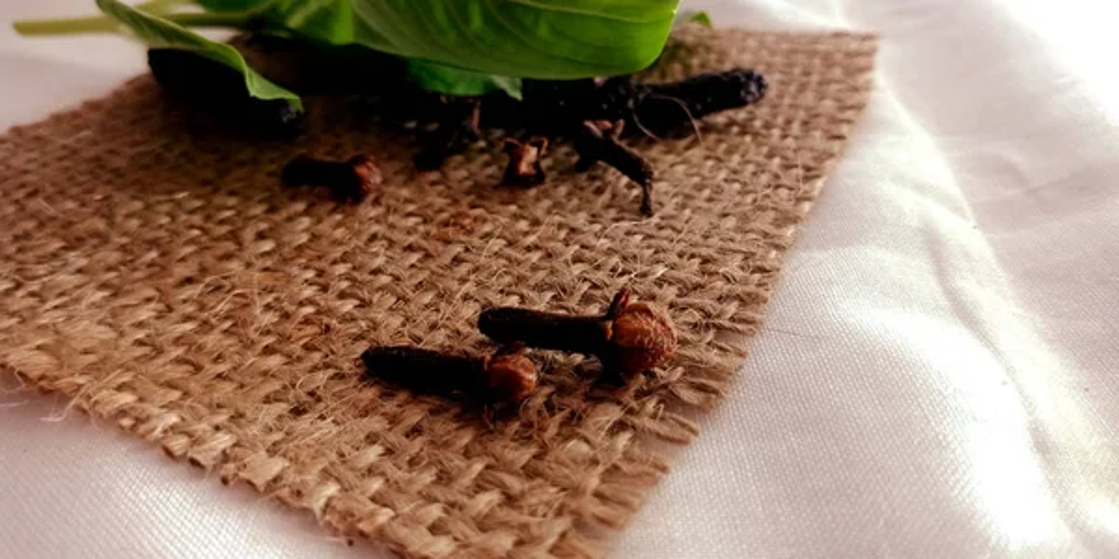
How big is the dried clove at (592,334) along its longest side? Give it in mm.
Roughly 16mm

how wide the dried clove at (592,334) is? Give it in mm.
Roughly 6mm

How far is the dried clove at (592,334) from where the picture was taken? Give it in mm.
Roughly 124mm

